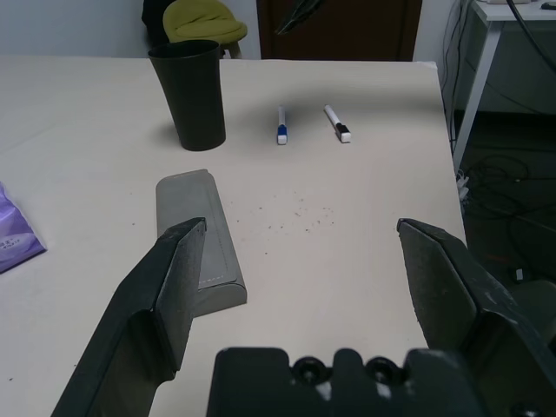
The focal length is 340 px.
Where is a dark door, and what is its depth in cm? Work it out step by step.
Pixel: (347, 28)
Edge pixels: (260, 30), (416, 30)
Size in pixels = 416 - 260 = 156 px
Physical size ≈ 92.7 cm
Distance = focal length × physical size / size in pixels = 340 × 92.7 / 156 = 202.0 cm
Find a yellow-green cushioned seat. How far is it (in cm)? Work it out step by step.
Pixel: (204, 18)
Edge pixels: (164, 22), (242, 22)
Size in pixels = 242 - 164 = 78 px
Physical size ≈ 37.4 cm
Distance = focal length × physical size / size in pixels = 340 × 37.4 / 78 = 163.0 cm
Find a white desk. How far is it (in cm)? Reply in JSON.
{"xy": [499, 13], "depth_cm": 115.8}
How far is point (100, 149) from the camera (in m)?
0.46
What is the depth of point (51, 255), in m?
0.30
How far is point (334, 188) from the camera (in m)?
0.35
